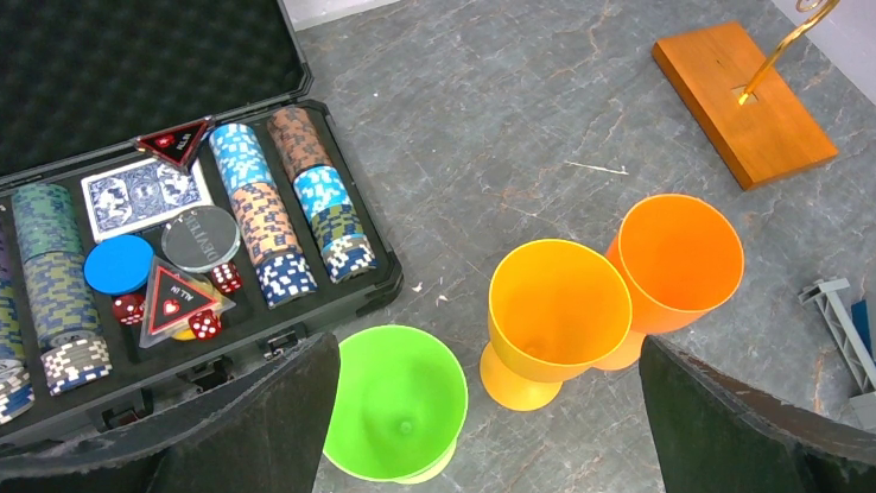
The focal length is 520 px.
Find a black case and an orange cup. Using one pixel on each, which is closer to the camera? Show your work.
Black case: pixel (110, 70), depth ≈ 43.4 cm
Orange cup: pixel (558, 315), depth ≈ 37.3 cm
Depths: 37.3 < 43.4
Closer to the camera: orange cup
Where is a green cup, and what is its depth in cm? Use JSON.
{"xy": [400, 404], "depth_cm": 35.9}
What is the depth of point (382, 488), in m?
0.405
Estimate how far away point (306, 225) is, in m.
0.431
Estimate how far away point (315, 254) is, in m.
0.421
